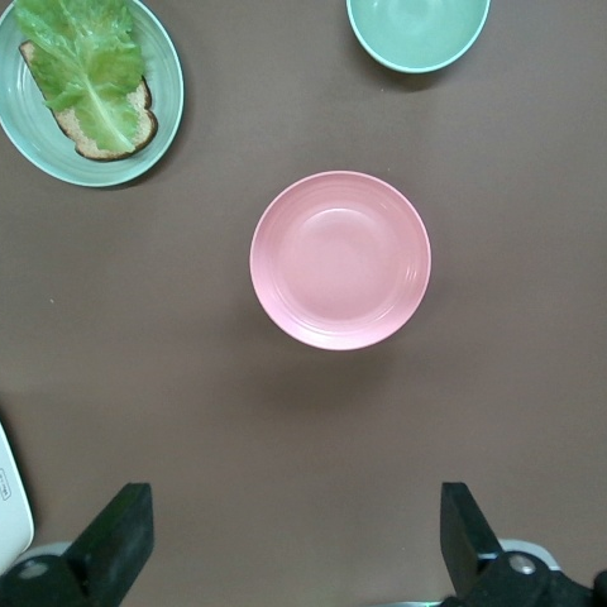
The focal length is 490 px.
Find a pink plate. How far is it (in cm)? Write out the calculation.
Location: (340, 259)
Edge pixels: (251, 260), (429, 260)
Span in the image = 429 - 251 = 178 px
True span ≈ 19.5 cm
Depth = focal length · true span / span in the image = 490 · 19.5 / 178 = 53.7 cm
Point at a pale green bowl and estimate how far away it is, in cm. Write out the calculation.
Location: (414, 37)
Edge pixels: (357, 36), (477, 36)
Span in the image = 477 - 357 = 120 px
True span ≈ 11.6 cm
Depth = focal length · true span / span in the image = 490 · 11.6 / 120 = 47.4 cm
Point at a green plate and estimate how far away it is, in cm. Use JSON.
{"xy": [28, 123], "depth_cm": 51.7}
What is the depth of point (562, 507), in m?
0.628
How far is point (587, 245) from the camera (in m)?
0.555
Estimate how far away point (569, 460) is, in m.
0.614
